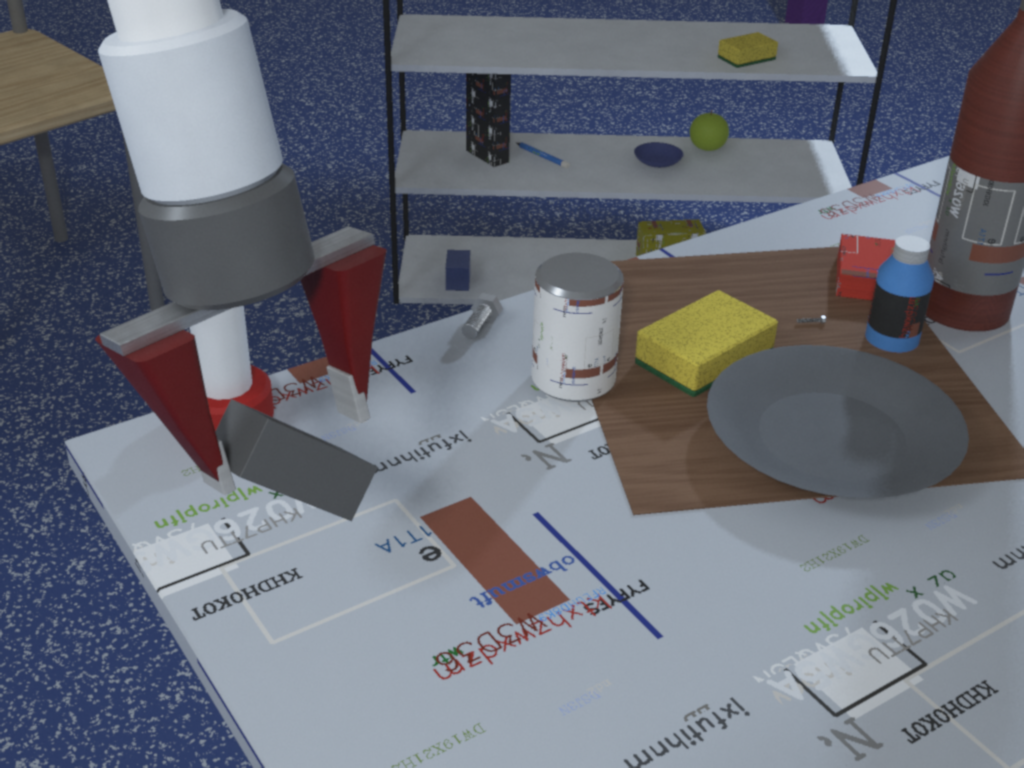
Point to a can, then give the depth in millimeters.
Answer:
(576, 326), 1098 millimeters

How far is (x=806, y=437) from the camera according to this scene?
1105mm

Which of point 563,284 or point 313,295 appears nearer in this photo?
point 313,295

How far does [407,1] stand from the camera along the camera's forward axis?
4133 millimetres

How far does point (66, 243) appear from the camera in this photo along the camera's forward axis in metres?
2.84

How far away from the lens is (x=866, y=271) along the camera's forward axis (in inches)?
50.78

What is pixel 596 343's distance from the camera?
111.2 centimetres

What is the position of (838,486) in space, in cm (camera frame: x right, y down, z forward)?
(25.6, 8.0, 104.4)

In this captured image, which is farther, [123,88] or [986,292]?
[986,292]

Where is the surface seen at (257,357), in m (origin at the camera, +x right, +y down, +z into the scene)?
(-0.478, -0.050, 2.500)

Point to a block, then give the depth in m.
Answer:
[293,461], 0.629 m

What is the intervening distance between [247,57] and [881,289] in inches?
31.00

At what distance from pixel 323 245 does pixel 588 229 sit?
234.1 cm

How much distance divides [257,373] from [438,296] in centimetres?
156.7

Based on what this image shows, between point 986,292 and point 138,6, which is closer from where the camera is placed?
point 138,6

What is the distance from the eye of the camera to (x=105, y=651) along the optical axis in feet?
6.18

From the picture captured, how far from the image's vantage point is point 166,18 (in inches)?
20.90

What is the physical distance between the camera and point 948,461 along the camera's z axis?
41.58 inches

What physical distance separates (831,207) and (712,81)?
2.29 m
